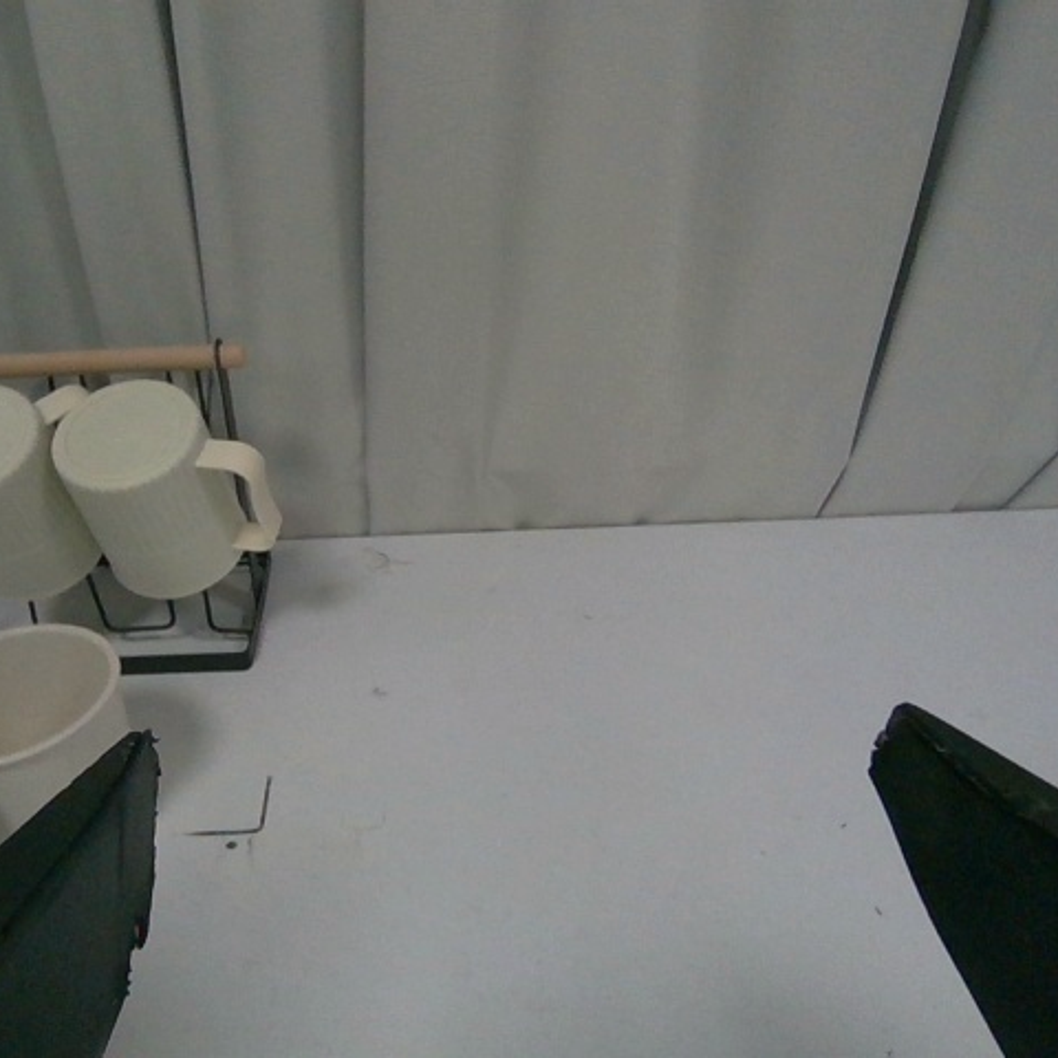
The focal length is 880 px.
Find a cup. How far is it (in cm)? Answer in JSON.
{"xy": [146, 474], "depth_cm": 42.0}
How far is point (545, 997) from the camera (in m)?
0.343
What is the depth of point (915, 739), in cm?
9.2
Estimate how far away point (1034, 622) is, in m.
0.545
